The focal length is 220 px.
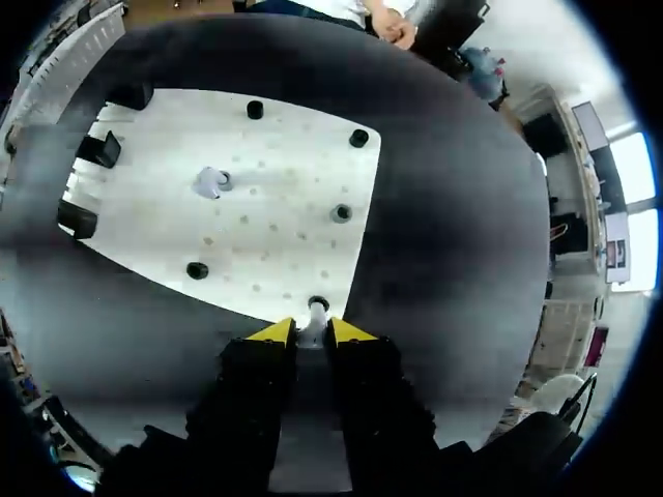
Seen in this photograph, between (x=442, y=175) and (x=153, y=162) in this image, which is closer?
(x=153, y=162)

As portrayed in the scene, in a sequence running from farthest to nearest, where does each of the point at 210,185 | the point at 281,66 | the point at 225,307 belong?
1. the point at 281,66
2. the point at 225,307
3. the point at 210,185

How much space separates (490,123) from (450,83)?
0.083 metres

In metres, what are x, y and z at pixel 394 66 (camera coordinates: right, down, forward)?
(0.086, -0.202, 0.182)

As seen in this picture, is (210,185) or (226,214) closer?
(210,185)

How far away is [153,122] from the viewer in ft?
0.412

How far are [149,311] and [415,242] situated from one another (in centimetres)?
21.4

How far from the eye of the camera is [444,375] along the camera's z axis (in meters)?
0.162

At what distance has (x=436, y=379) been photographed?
0.160m

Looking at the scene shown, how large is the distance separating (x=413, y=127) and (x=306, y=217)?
139 mm

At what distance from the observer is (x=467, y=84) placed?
2.971 feet

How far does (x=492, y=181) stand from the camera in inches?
7.62

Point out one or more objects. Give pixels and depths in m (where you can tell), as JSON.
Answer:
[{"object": "board", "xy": [272, 212], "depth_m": 0.139}, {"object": "earbud", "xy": [309, 327]}]

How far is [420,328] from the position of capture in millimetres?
159

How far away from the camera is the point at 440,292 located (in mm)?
165

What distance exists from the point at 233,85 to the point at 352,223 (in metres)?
0.159

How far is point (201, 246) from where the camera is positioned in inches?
5.08

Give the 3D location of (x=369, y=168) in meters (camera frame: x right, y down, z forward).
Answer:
(0.037, -0.055, 0.155)
